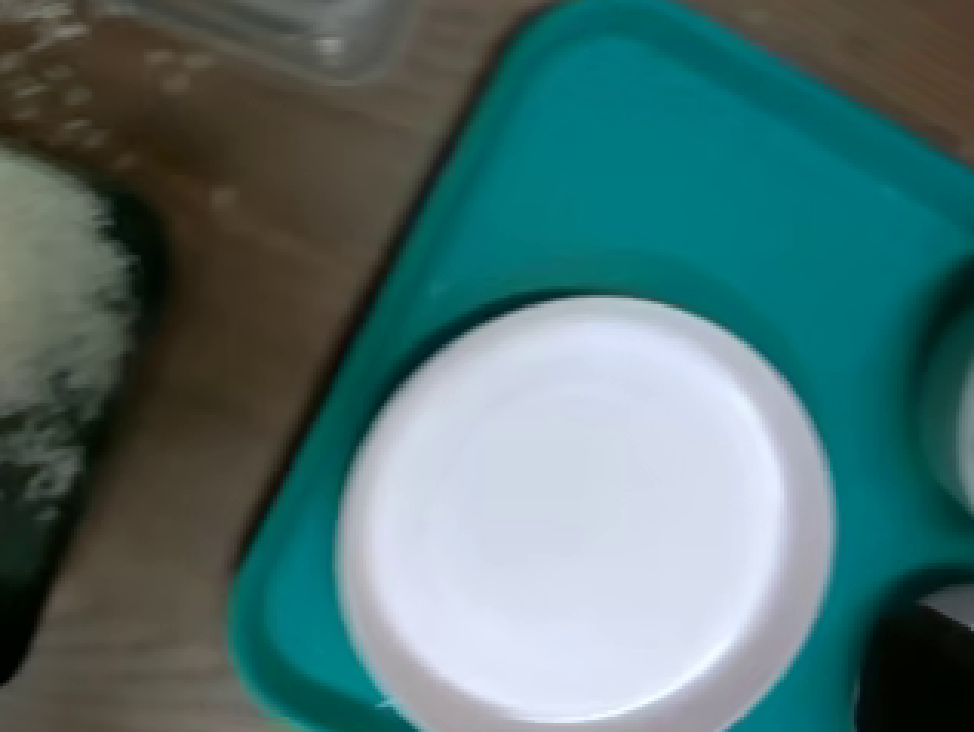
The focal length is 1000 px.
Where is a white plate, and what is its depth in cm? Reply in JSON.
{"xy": [588, 521], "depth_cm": 38.7}
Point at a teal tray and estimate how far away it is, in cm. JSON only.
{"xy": [671, 176], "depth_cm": 37.7}
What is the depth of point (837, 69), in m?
0.380
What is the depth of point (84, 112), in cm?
35.7
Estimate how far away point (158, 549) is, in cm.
37.8
